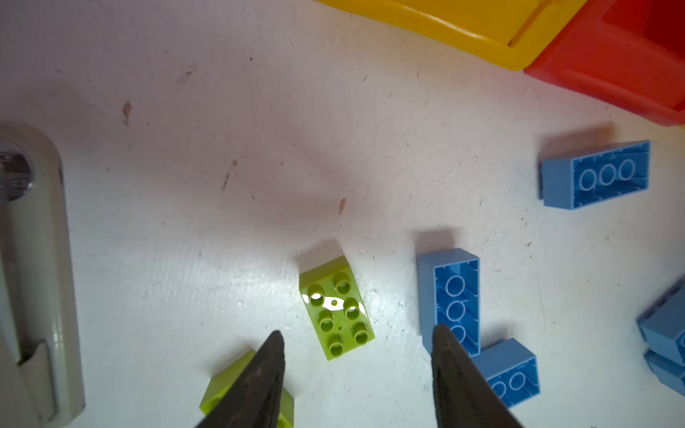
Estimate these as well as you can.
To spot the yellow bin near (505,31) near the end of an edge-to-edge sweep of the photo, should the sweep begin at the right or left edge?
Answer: Left.
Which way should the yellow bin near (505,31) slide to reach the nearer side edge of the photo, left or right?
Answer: Right.
